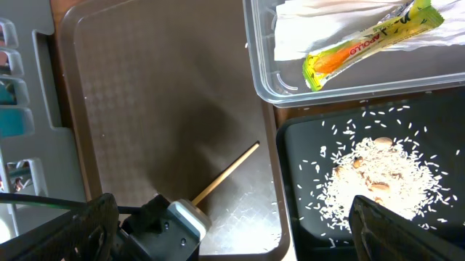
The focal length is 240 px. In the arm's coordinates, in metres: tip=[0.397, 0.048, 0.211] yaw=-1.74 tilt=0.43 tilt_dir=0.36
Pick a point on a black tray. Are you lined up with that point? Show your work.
Black tray: pixel (437, 109)
Spot straight below the gripper: (268, 148)
Gap right in the image: about 0.181 m
Gap up in the image: about 0.049 m
Image right, in the arm's axes = (cos(yaw), sin(yaw)) = (cos(-1.74), sin(-1.74)) = (-0.168, -0.986)
Image up, in the arm's axes = (-sin(yaw), cos(yaw)) = (0.986, -0.168)
Move = gap right * image right + gap up * image up = 0.181 * (-0.168, -0.986) + 0.049 * (0.986, -0.168) = (0.018, -0.187) m
New position = tip + move = (0.397, 0.048) + (0.018, -0.187) = (0.415, -0.139) m
Distance to move = sqrt(0.018^2 + (-0.187)^2) = 0.188 m
Lined up (within 0.02 m)? 0.188 >= 0.02, so no
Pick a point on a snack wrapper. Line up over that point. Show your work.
Snack wrapper: pixel (331, 59)
Spot straight below the gripper: (268, 148)
Gap right in the image: about 0.069 m
Gap up in the image: about 0.103 m
Image right, in the arm's axes = (cos(yaw), sin(yaw)) = (cos(-1.74), sin(-1.74)) = (-0.168, -0.986)
Image up, in the arm's axes = (-sin(yaw), cos(yaw)) = (0.986, -0.168)
Move = gap right * image right + gap up * image up = 0.069 * (-0.168, -0.986) + 0.103 * (0.986, -0.168) = (0.090, -0.085) m
New position = tip + move = (0.397, 0.048) + (0.090, -0.085) = (0.487, -0.037) m
Distance to move = sqrt(0.090^2 + (-0.085)^2) = 0.124 m
Already lined up (within 0.02 m)? 0.124 >= 0.02, so no
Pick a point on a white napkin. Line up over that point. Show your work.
White napkin: pixel (315, 22)
Spot straight below the gripper: (268, 148)
Gap right in the image: about 0.051 m
Gap up in the image: about 0.145 m
Image right, in the arm's axes = (cos(yaw), sin(yaw)) = (cos(-1.74), sin(-1.74)) = (-0.168, -0.986)
Image up, in the arm's axes = (-sin(yaw), cos(yaw)) = (0.986, -0.168)
Move = gap right * image right + gap up * image up = 0.051 * (-0.168, -0.986) + 0.145 * (0.986, -0.168) = (0.134, -0.075) m
New position = tip + move = (0.397, 0.048) + (0.134, -0.075) = (0.531, -0.027) m
Distance to move = sqrt(0.134^2 + (-0.075)^2) = 0.154 m
Already lined up (within 0.02 m)? 0.154 >= 0.02, so no
